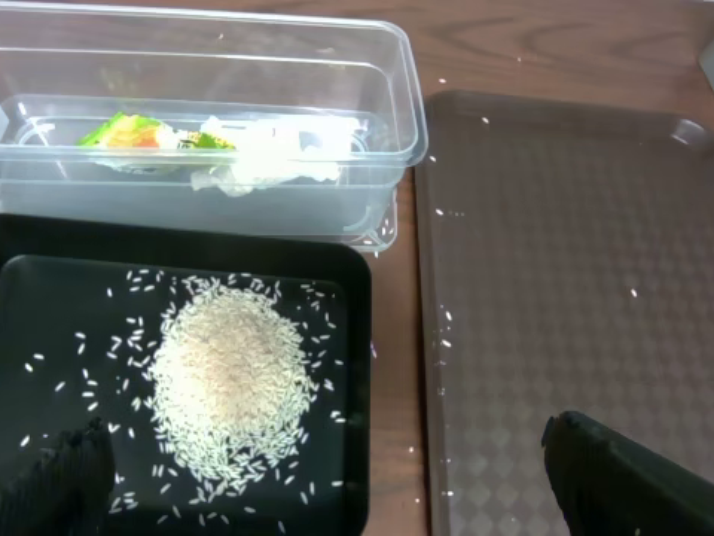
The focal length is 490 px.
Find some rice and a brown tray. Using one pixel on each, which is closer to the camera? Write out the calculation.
Rice: at (235, 384), depth ≈ 31.4 cm
Brown tray: at (609, 298), depth ≈ 37.8 cm
Compare the depths: 31.4 < 37.8
Closer to the camera: rice
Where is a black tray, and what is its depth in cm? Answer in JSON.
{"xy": [30, 270], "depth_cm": 34.4}
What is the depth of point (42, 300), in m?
0.33
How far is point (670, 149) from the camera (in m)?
0.46
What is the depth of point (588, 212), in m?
0.41
